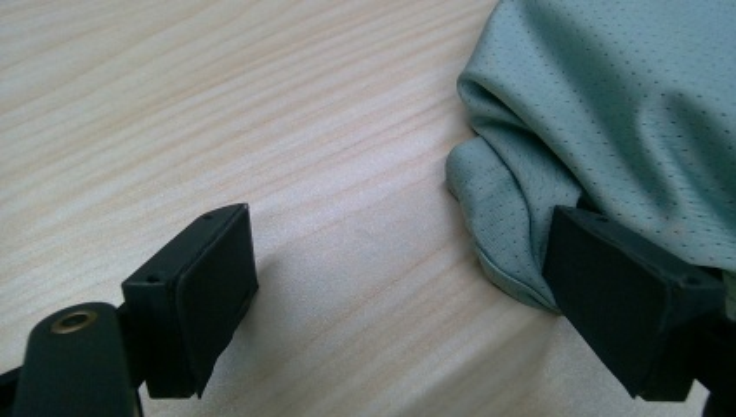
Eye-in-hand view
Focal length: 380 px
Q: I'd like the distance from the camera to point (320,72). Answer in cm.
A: About 14.0 cm
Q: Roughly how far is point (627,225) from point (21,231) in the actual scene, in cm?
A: About 15.6 cm
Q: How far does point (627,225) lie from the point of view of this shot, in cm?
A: About 8.2 cm
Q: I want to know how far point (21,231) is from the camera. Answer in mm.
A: About 105 mm
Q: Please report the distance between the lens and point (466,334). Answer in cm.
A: About 9.3 cm
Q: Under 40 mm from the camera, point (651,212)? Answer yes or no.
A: No
